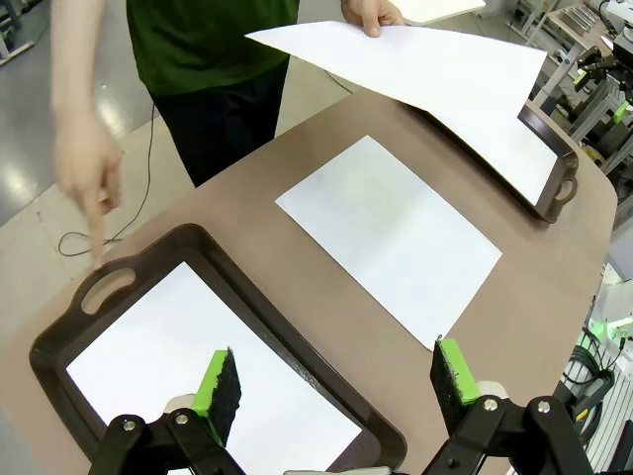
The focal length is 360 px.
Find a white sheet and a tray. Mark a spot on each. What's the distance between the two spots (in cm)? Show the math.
White sheet: at (422, 261), depth ≈ 49.0 cm
Tray: at (379, 445), depth ≈ 36.9 cm
Difference across the image ≈ 22.5 cm
Depth difference = 49.0 - 36.9 = 12.1 cm
Straight-line distance = sqrt(difference across the image^2 + depth difference^2) = sqrt(22.5^2 + 12.1^2) = 25.5 cm
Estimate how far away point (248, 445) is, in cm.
35.0
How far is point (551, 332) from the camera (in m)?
0.48
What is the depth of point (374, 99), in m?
0.62
